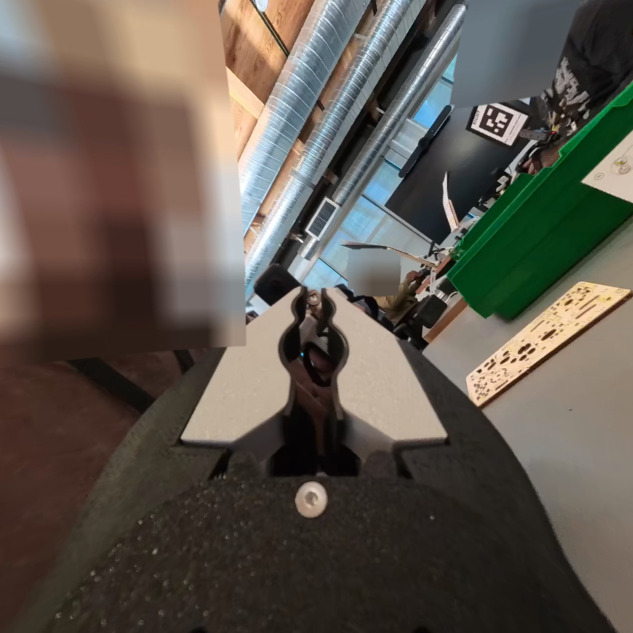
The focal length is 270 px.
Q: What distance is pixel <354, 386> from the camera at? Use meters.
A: 0.077m
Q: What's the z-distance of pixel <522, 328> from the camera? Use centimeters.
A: 33.7cm
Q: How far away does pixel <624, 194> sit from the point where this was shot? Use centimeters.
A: 24.7cm
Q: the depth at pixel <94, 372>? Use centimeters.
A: 20.1cm
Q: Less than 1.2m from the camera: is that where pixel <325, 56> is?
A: no
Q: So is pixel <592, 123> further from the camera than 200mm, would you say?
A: yes
